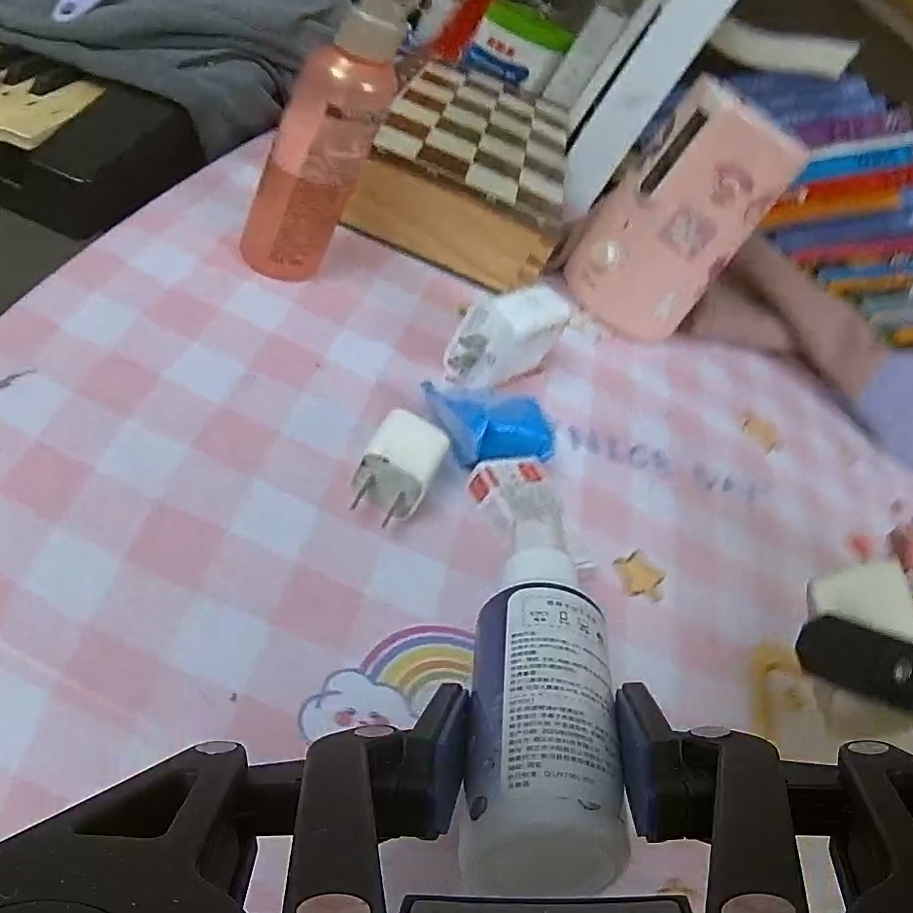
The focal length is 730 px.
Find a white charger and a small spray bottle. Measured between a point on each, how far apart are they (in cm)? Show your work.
White charger: pixel (403, 456), depth ≈ 25.5 cm
Small spray bottle: pixel (544, 829), depth ≈ 11.0 cm
Gap across the image ≈ 9.0 cm
Depth gap = 25.5 − 11.0 = 14.5 cm
Straight-line distance = √(gap across the image² + depth gap²) = √(9.0² + 14.5²) = 17.1 cm
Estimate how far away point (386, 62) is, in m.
0.25
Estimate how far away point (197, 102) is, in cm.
32.4
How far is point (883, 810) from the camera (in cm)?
7.6
